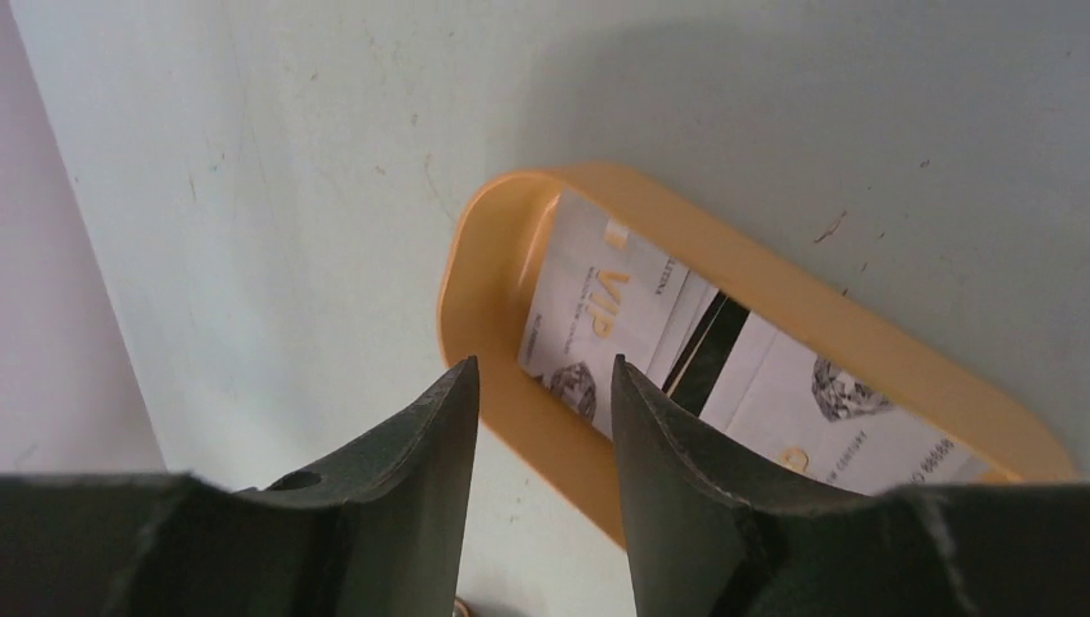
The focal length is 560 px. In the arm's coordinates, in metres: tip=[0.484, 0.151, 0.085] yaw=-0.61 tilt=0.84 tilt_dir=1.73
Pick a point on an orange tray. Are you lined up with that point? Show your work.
Orange tray: pixel (505, 225)
Going straight down, the gripper lands at: (638, 319)
Error right in the picture ≈ -0.048 m
Error up in the picture ≈ 0.029 m
Picture right, in the arm's axes = (cos(yaw), sin(yaw)) = (cos(-0.61), sin(-0.61)) = (0.820, -0.573)
Picture up, in the arm's axes = (-sin(yaw), cos(yaw)) = (0.573, 0.820)
Move = error right × picture right + error up × picture up = -0.048 × (0.820, -0.573) + 0.029 × (0.573, 0.820) = (-0.023, 0.051) m
Goal = tip + move = (0.484, 0.151) + (-0.023, 0.051) = (0.461, 0.202) m
Length of the move = √((-0.023)² + 0.051²) = 0.056 m
Lined up (within 0.02 m)? 0.056 ≥ 0.02, so no
